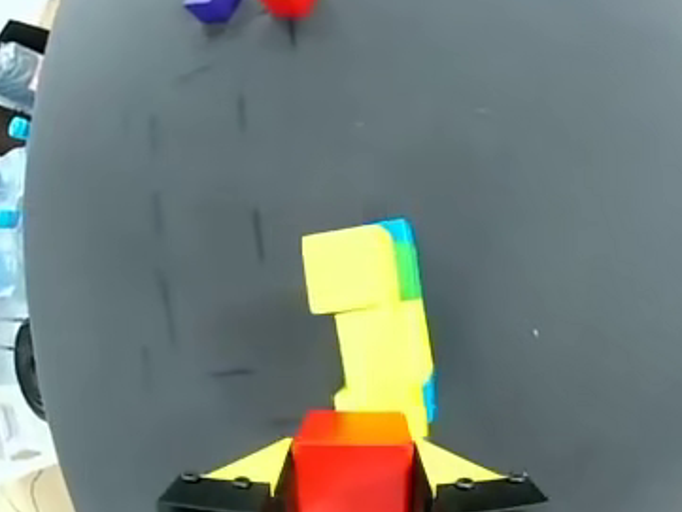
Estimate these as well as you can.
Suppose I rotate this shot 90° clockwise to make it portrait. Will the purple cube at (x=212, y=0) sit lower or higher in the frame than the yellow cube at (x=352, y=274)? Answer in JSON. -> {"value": "higher"}
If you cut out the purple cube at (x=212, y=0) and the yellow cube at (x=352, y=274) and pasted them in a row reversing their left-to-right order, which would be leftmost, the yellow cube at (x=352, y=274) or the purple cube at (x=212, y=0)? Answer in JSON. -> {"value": "the yellow cube"}
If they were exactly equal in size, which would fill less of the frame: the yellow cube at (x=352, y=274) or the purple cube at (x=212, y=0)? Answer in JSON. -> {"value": "the purple cube"}
